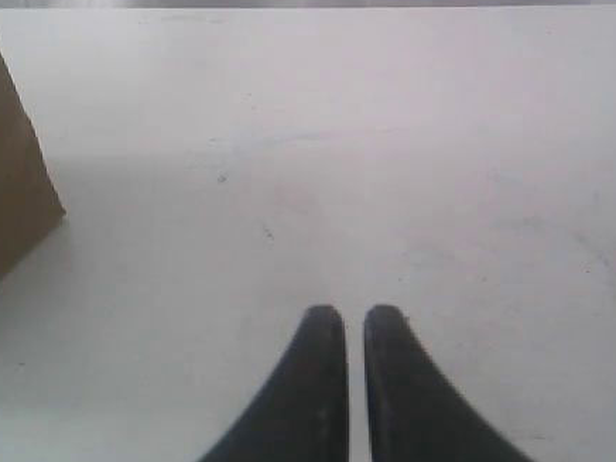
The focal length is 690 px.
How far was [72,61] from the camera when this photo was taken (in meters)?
0.632

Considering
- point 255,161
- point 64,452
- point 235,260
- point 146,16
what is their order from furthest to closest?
point 146,16 → point 255,161 → point 235,260 → point 64,452

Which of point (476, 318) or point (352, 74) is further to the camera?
point (352, 74)

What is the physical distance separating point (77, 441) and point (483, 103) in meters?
0.373

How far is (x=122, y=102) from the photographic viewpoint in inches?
22.24

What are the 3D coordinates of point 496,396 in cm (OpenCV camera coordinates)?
(8.6, 7.5, 32.1)

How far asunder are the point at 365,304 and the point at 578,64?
13.42 inches

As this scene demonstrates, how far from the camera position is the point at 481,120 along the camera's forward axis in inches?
20.17

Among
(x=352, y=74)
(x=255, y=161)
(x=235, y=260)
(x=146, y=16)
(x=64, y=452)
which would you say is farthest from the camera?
(x=146, y=16)

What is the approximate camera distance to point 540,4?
74.3cm

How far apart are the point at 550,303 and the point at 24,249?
0.295 metres

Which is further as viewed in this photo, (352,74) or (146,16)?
(146,16)

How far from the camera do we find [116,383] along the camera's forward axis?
0.340 m

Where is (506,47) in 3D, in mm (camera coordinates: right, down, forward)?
(180, -166, 613)

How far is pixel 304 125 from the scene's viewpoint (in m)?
0.522

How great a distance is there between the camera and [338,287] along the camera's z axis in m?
0.382

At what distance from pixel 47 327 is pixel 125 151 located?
0.169m

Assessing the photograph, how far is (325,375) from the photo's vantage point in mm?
95

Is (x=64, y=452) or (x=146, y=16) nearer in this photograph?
(x=64, y=452)

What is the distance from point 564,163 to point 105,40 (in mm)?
442

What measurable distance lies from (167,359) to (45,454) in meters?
0.065

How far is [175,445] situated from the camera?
30.9 cm

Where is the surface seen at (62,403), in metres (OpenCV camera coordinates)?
(-0.111, 0.078, 0.333)
